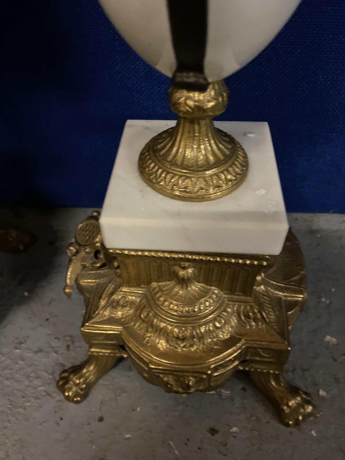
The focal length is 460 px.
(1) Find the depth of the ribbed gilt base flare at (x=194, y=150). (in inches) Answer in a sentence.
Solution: Seen from the camera, the ribbed gilt base flare at (x=194, y=150) lies at a depth of 10.3 inches.
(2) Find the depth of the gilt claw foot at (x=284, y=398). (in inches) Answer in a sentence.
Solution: Seen from the camera, the gilt claw foot at (x=284, y=398) lies at a depth of 13.5 inches.
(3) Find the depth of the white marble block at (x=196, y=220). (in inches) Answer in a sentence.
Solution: Seen from the camera, the white marble block at (x=196, y=220) lies at a depth of 10.0 inches.
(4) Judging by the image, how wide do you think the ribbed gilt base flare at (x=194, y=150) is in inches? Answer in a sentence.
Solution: The span of the ribbed gilt base flare at (x=194, y=150) from edge to edge is 2.7 inches.
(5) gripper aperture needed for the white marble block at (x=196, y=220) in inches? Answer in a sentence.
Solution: The estimated width of the white marble block at (x=196, y=220) is 4.1 inches.
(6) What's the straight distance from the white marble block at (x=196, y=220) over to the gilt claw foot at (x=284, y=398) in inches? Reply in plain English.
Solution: Straight-line distance, the white marble block at (x=196, y=220) to the gilt claw foot at (x=284, y=398): 6.8 inches.
